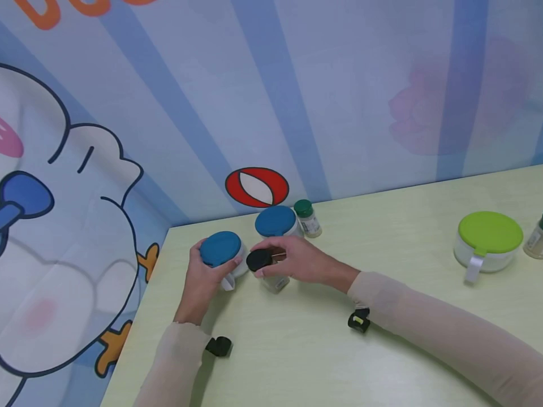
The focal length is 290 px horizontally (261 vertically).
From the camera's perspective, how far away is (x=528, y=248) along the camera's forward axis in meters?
0.443

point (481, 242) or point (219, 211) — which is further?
point (219, 211)

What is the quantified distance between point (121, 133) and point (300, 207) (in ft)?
1.213

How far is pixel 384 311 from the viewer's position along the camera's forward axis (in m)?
0.383

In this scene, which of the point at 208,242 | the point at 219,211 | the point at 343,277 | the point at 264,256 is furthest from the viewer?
the point at 219,211

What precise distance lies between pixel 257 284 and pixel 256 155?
28.3cm

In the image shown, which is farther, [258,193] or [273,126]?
[258,193]

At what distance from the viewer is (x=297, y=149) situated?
1.882ft

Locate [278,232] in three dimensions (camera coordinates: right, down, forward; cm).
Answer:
(1.5, 6.0, 55.7)

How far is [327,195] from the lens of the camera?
2.212 ft

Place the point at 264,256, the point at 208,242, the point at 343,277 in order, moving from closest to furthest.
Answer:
the point at 343,277, the point at 264,256, the point at 208,242

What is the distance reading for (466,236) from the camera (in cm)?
42.6

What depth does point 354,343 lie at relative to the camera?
0.447 m

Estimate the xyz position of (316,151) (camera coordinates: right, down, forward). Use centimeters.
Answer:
(9.0, -11.5, 57.9)

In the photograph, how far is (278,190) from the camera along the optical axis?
66.8 centimetres

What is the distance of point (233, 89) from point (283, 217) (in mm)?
267

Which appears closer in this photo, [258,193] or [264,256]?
[264,256]

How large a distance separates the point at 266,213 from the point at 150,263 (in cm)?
30.7

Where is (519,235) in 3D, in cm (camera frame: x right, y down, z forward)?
(37.1, 5.3, 40.6)

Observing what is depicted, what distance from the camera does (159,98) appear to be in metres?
0.506

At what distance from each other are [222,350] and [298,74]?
1.672 feet

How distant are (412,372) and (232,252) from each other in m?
0.363

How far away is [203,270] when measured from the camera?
1.754ft
